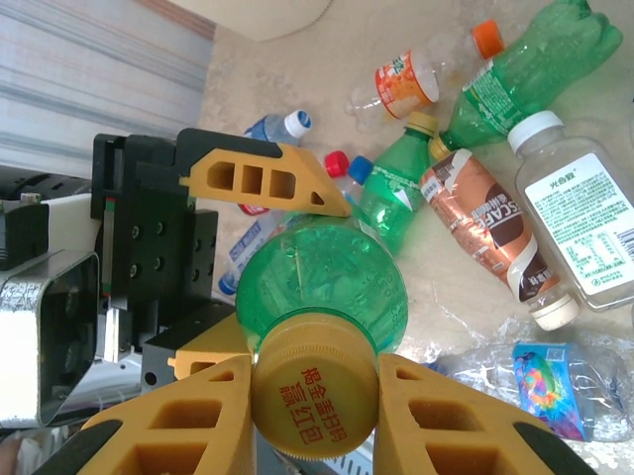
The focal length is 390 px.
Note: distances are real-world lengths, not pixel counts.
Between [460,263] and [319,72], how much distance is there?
1.060 ft

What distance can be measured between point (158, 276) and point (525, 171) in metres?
0.286

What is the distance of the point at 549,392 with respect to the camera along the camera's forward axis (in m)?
0.280

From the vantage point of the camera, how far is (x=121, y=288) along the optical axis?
0.159 metres

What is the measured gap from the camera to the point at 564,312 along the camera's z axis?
29.8cm

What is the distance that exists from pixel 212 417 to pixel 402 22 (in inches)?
19.18

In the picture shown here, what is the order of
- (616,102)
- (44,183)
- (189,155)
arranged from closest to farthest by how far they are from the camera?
1. (189,155)
2. (44,183)
3. (616,102)

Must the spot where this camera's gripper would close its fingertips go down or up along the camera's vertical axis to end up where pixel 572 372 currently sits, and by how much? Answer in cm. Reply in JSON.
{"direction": "down", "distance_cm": 6.4}

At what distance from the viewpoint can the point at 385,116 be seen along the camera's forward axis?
41.4 centimetres

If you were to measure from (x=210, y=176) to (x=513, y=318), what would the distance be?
311 mm

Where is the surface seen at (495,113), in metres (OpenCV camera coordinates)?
(0.151, -0.102, 0.324)

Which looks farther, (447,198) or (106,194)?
(447,198)

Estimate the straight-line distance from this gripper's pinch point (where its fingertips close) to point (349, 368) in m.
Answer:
0.013

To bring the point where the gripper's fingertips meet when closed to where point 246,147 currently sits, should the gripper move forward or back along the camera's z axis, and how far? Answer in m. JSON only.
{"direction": "forward", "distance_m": 0.055}

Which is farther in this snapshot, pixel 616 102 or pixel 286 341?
pixel 616 102

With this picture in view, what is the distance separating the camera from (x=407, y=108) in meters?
0.394

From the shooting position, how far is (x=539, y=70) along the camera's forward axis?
301 millimetres

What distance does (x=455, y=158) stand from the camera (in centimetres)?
33.6

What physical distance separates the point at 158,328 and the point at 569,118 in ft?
1.170

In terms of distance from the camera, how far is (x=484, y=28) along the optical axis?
0.340m

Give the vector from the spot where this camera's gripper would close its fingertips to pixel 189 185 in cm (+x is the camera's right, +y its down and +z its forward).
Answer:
(-4.9, -5.3, 5.7)

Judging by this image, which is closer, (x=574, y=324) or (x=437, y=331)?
(x=574, y=324)

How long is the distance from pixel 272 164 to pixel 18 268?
0.087 metres

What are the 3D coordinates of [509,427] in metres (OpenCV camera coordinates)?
(0.031, 0.030, 0.061)

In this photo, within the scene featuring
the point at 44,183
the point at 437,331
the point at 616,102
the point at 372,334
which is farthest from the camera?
the point at 437,331

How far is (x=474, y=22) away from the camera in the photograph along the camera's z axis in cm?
39.3

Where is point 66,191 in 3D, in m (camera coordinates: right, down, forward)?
(-0.113, -0.020, 0.177)
